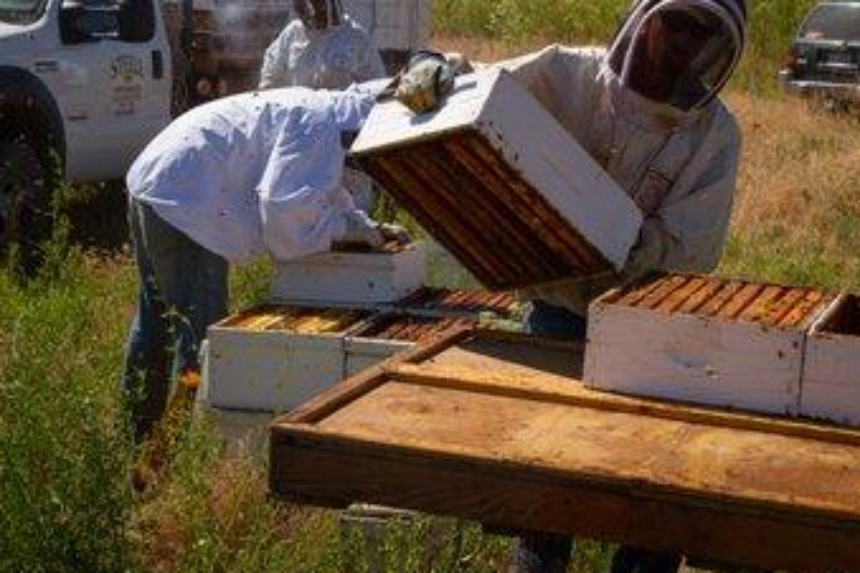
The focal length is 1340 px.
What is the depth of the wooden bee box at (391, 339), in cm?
494.7
